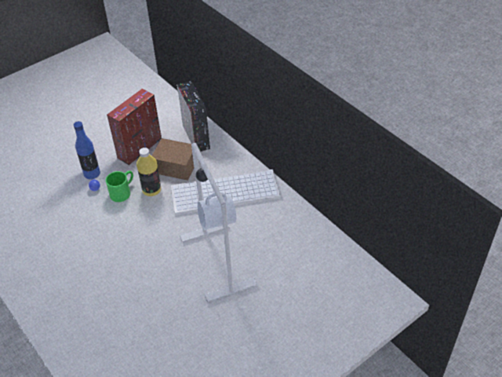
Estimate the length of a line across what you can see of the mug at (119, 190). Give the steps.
Actual size ≈ 10.2 cm
Edges: (118, 171), (120, 201)
Size in pixels = sqrt((120 - 118)^2 + (201 - 171)^2) = 30 px
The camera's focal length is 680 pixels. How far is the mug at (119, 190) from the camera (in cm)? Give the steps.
Distance = focal length * actual size / size in pixels = 680 * 10.2 / 30 = 231.2 cm
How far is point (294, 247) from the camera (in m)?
2.157
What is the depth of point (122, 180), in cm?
232.8
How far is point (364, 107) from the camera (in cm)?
376.3
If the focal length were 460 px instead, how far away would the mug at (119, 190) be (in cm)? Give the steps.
Distance = focal length * actual size / size in pixels = 460 * 10.2 / 30 = 156.4 cm
